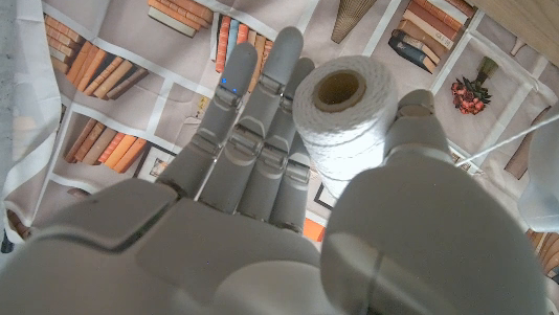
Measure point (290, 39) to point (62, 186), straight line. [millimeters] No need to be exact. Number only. 654
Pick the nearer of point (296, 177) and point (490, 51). point (296, 177)
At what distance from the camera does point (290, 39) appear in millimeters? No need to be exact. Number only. 120
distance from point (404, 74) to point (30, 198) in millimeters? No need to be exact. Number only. 886
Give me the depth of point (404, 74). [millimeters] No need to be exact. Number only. 530
